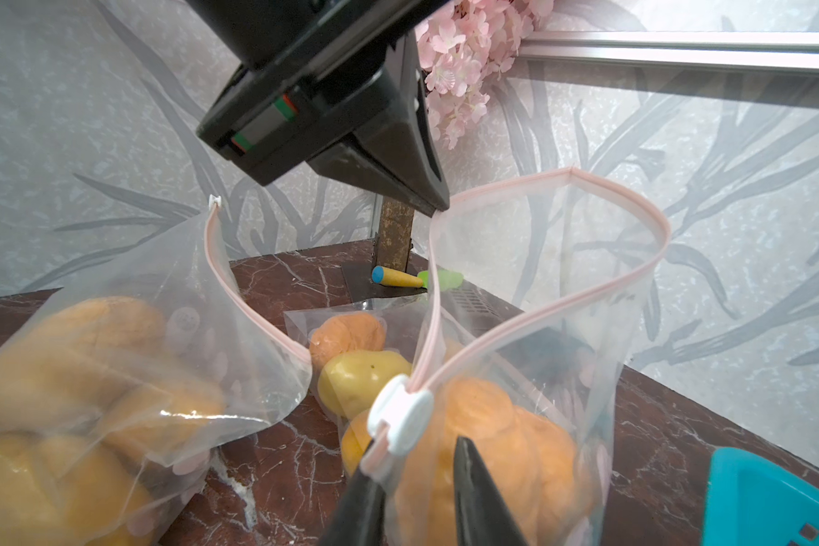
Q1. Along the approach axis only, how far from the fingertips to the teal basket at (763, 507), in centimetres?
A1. 4.9

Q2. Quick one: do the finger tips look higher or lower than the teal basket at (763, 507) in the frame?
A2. higher

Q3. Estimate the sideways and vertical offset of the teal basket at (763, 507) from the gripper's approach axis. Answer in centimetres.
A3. 21.2 right, 11.6 down

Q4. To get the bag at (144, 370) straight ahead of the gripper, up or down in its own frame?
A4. down

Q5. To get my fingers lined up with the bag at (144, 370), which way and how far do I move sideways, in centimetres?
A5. 14.0 left

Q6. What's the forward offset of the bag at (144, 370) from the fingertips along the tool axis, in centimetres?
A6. 5.5

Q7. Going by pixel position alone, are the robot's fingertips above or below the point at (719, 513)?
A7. above

